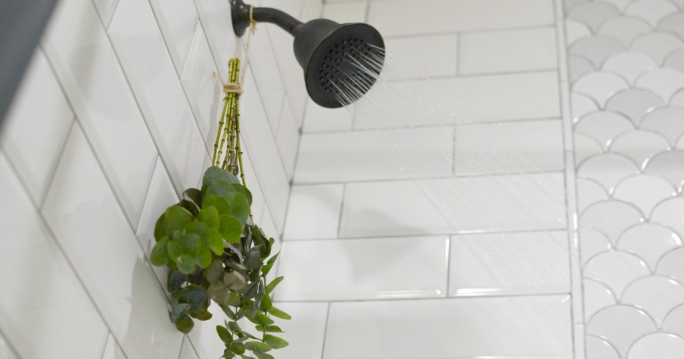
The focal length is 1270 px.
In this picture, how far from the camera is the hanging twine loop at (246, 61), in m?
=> 1.778 metres
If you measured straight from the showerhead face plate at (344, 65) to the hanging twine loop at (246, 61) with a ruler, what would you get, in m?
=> 0.150 metres
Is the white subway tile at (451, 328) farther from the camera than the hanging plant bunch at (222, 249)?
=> Yes
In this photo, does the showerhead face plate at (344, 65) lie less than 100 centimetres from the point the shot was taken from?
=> No
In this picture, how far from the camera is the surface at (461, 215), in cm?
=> 192.0 centimetres
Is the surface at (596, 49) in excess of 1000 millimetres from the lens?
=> Yes
